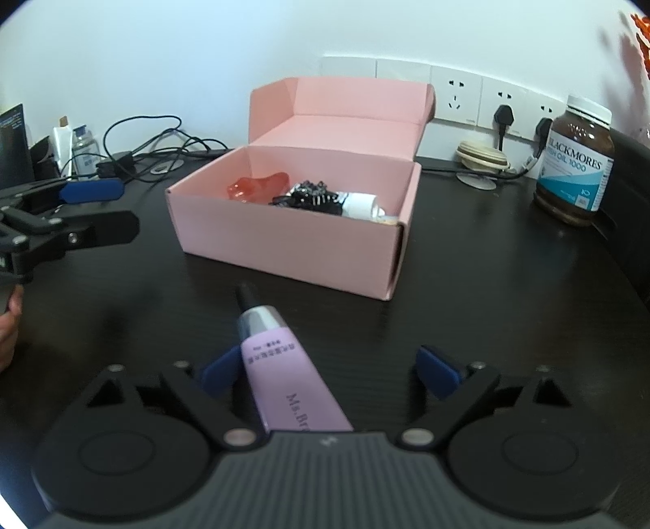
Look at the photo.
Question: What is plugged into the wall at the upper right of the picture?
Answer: Black power plugs are in the white wall sockets there.

Question: In the actual world, the desk near (488, 285) is how far from the purple tube near (284, 374)?
Answer: 17.2 centimetres

Question: In three-dimensional space, how far apart are the white tube near (362, 205) and the spot at (105, 355)?
Answer: 21.7 centimetres

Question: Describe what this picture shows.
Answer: A robot gripper faces a dark desk holding a light purple tube, an open pink box with small items inside, a brown bottle and some cables, with power sockets on the white wall behind.

Question: I'm wondering how far the pink box near (284, 240) is from the point near (311, 197).
Answer: 4.8 centimetres

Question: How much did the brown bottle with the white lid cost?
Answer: Can't tell from the photo.

